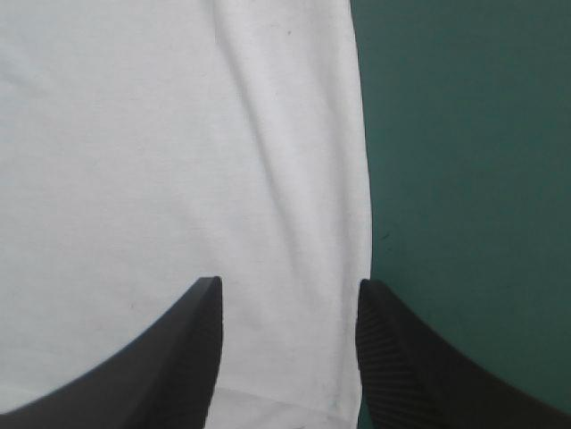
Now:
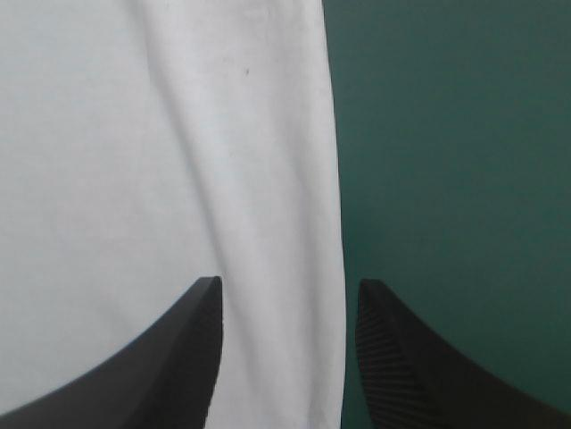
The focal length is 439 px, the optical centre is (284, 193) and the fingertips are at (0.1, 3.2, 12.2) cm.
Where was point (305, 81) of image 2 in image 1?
[334, 34]
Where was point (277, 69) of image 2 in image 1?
[312, 28]
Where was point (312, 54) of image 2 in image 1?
[339, 12]
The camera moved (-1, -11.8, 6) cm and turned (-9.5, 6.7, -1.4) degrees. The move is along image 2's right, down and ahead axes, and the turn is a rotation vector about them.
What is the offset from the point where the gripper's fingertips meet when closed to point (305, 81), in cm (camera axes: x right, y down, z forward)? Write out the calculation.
Match in image 1: (334, 34)
Lens distortion: small
Without the rotation = (334, 34) rotated by (9.5, -6.7, 1.4) degrees = (289, -52)
Shift in y = -52 - 81 = -133 px
Pixels from centre = -52 - 193 = -245 px
Depth = (focal length * move down - pixels from centre * move ahead) / shift = (439 * (-11.8) - (-245) * 6) / (-133) = (-5180.2 - (-1470)) / (-133) = -3710.2 / (-133) = 27.9 cm
Right of the camera = (x - centre x) * depth / focal length = (305 - 284) * 27.9 / 439 = 1.3 cm
Down from the camera = (y - centre y) * depth / focal length = (81 - 193) * 27.9 / 439 = -7.1 cm
From the fingertips = (right, down, depth) - fingertips = (1.3, -7.1, 27.9) - (0.1, 3.2, 12.2) = (1.2, -10.3, 15.7) cm
If I closed now, would that point be between the fingertips? no
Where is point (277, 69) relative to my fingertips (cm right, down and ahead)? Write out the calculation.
Match in image 1: (312, 28)
Lens distortion: small
Without the rotation = (312, 28) rotated by (9.5, -6.7, 1.4) degrees = (266, -61)
Shift in y = -61 - 69 = -130 px
Pixels from centre = -61 - 193 = -254 px
Depth = (focal length * move down - pixels from centre * move ahead) / shift = (439 * (-11.8) - (-254) * 6) / (-130) = (-5180.2 - (-1524)) / (-130) = -3656.2 / (-130) = 28.1 cm
Right of the camera = (x - centre x) * depth / focal length = (277 - 284) * 28.1 / 439 = -0.4 cm
Down from the camera = (y - centre y) * depth / focal length = (69 - 193) * 28.1 / 439 = -7.9 cm
From the fingertips = (right, down, depth) - fingertips = (-0.4, -7.9, 28.1) - (0.1, 3.2, 12.2) = (-0.5, -11.1, 15.9) cm
If I closed now, would that point be between the fingertips? no
